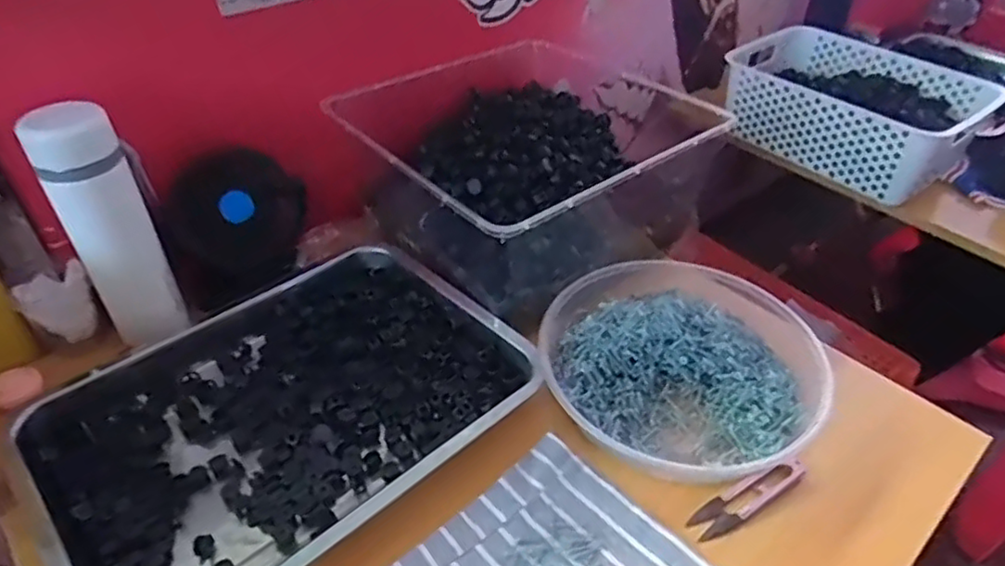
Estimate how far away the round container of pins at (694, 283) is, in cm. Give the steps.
Edge pixels: (539, 367), (832, 367)
Real span ≈ 24.1 cm
Span in pixels = 832 − 539 = 293 px
Focal length ≈ 660 px
Distance from the camera = focal length × real span / span in pixels = 660 × 24.1 / 293 = 54.3 cm
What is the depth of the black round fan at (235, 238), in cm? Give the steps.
Edge pixels: (173, 250), (305, 185)
Real span ≈ 13.4 cm
Span in pixels = √((305 − 173)² + (250 − 185)²) = 147 px
Distance from the camera = focal length × real span / span in pixels = 660 × 13.4 / 147 = 60.2 cm
